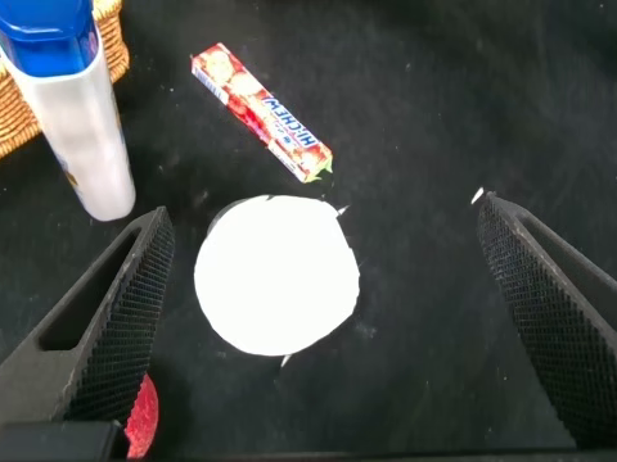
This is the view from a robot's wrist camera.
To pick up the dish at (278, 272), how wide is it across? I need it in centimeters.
~10.3 centimeters
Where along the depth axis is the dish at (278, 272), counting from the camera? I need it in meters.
~0.261 meters
